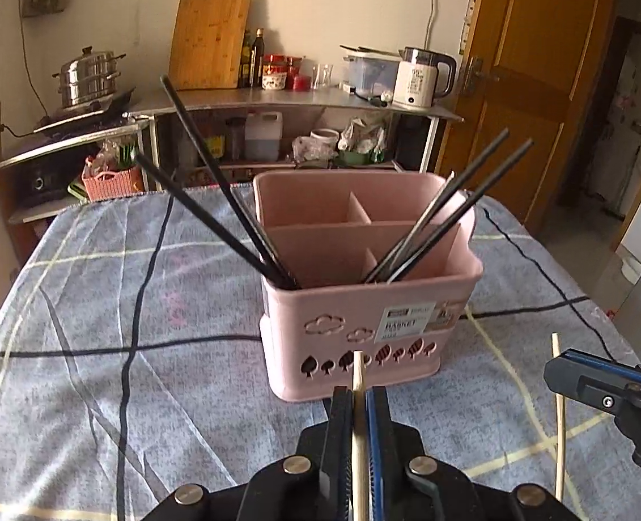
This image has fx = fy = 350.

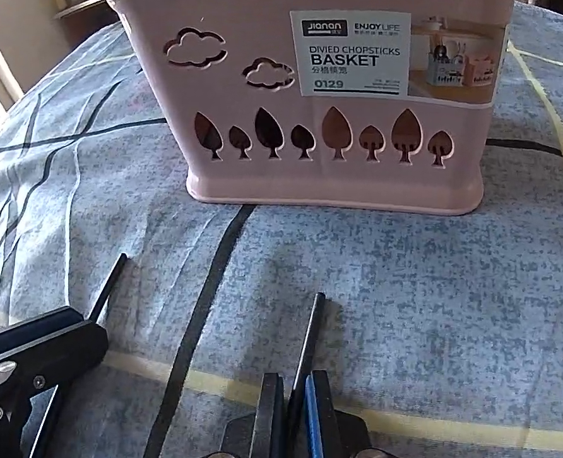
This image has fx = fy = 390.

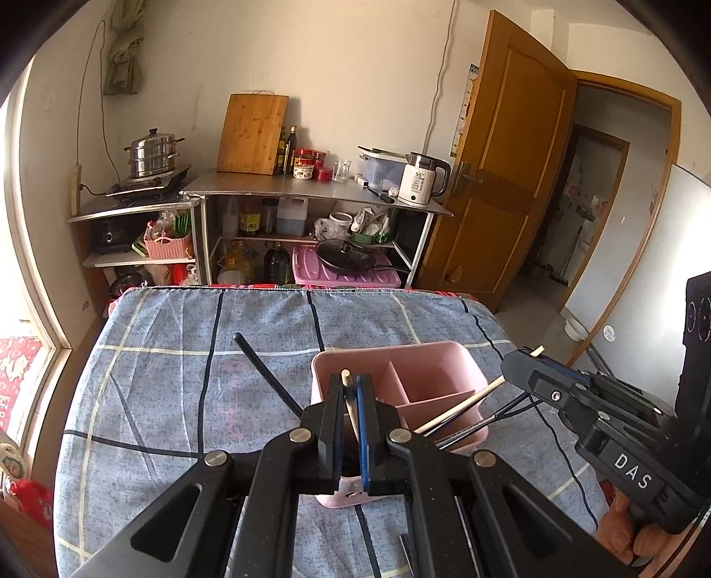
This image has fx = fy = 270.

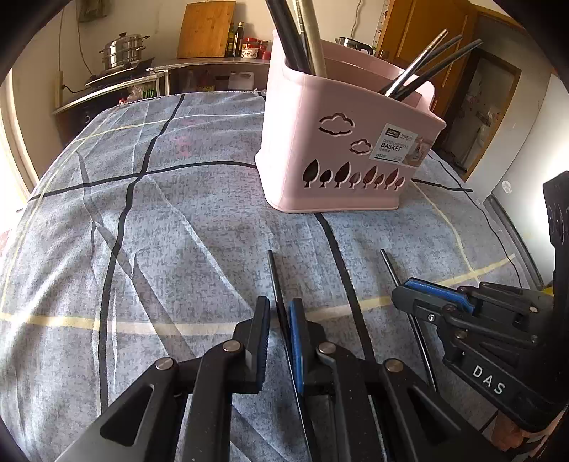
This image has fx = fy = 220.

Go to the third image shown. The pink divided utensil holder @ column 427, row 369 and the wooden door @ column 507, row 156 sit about 57.4 inches from each other.
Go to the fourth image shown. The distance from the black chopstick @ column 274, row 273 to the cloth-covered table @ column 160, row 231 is 3.5 inches.
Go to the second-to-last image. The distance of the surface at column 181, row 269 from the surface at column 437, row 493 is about 59.2 inches.
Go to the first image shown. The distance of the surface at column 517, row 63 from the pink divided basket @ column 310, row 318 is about 60.4 inches.
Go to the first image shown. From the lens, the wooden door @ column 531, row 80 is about 47.0 inches away.
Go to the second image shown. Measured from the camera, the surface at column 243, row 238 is 6.6 inches away.
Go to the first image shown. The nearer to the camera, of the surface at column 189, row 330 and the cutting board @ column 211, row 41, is the surface at column 189, row 330.
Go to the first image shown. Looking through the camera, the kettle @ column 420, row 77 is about 42.5 inches away.
